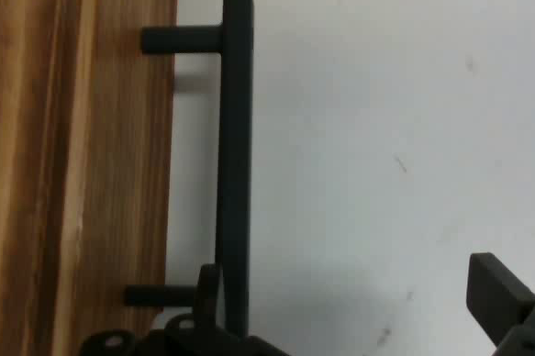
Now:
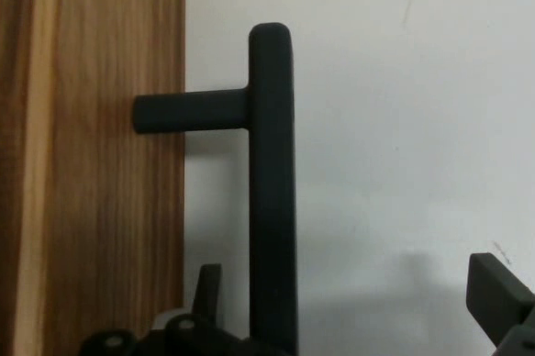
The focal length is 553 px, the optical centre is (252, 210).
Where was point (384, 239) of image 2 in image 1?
[318, 153]
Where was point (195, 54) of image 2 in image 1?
[184, 16]
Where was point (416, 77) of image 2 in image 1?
[346, 39]
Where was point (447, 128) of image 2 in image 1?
[366, 76]
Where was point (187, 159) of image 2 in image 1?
[175, 94]
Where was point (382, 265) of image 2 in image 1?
[314, 172]
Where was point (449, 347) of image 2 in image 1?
[358, 228]
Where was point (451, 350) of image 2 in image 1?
[360, 231]
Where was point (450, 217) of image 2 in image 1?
[364, 139]
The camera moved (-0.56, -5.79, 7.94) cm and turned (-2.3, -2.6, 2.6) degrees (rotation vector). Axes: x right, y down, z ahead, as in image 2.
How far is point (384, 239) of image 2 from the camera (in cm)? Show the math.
Same point in image 1: (318, 153)
Lens distortion: small
With the camera's turn undone = (318, 153) rotated by (2.3, 2.6, -2.6) degrees = (341, 126)
Shift in y = 126 − 239 = -113 px
Pixels from centre = 126 − 210 = -84 px
Depth = (focal length × move down − pixels from centre × move ahead) / shift = (553 × (-5.79) − (-84) × 7.94) / (-113) = (-3201.87 − (-666.96)) / (-113) = -2534.91 / (-113) = 22.4 cm
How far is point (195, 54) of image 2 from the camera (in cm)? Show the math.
Same point in image 1: (184, 16)
Lens distortion: small
With the camera's turn undone = (184, 16) rotated by (2.3, 2.6, -2.6) degrees = (199, -5)
Shift in y = -5 − 54 = -59 px
Pixels from centre = -5 − 210 = -215 px
Depth = (focal length × move down − pixels from centre × move ahead) / shift = (553 × (-5.79) − (-215) × 7.94) / (-59) = (-3201.87 − (-1707.1)) / (-59) = -1494.77 / (-59) = 25.3 cm
